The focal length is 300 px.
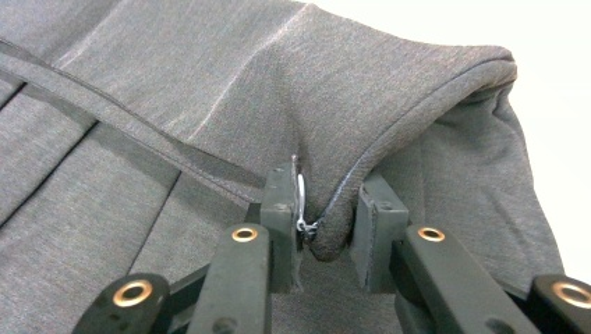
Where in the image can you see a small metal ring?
[301,205]

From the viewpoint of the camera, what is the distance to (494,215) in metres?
0.135

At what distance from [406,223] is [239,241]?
4.1 centimetres

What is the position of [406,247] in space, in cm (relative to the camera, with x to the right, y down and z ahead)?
(2.6, 1.8, 7.0)

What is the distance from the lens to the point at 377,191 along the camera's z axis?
85 mm

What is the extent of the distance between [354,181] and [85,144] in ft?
0.517

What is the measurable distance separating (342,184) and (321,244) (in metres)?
0.020

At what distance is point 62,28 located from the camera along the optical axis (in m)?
0.191

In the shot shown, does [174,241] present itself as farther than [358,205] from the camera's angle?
Yes

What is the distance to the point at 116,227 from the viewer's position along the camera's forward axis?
149mm

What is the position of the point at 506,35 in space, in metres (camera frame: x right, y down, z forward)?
(0.138, -0.086, 0.195)

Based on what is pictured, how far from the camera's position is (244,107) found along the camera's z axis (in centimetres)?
15.4

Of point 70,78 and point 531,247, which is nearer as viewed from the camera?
point 531,247

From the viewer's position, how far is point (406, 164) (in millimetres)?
156

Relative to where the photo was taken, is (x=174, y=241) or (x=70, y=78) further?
(x=70, y=78)

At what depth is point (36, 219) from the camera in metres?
0.153

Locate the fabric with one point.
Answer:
(390, 105)

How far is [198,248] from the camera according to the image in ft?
0.428

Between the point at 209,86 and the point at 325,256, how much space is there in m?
0.121
